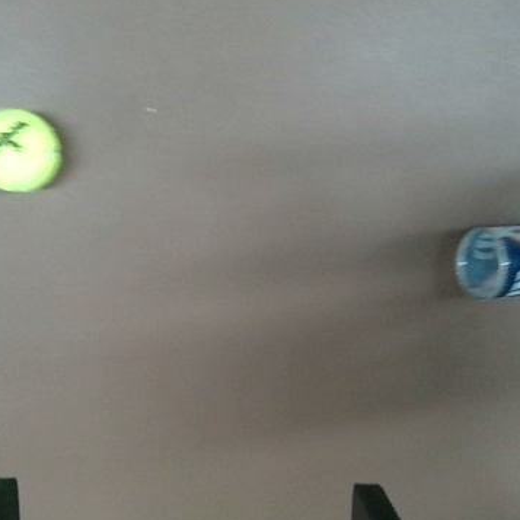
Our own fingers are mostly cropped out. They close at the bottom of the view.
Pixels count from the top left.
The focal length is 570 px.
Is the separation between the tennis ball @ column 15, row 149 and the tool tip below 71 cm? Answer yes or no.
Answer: yes
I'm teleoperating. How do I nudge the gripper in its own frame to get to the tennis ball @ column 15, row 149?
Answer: 15.5 cm to the left / 15.8 cm up / 29.9 cm forward
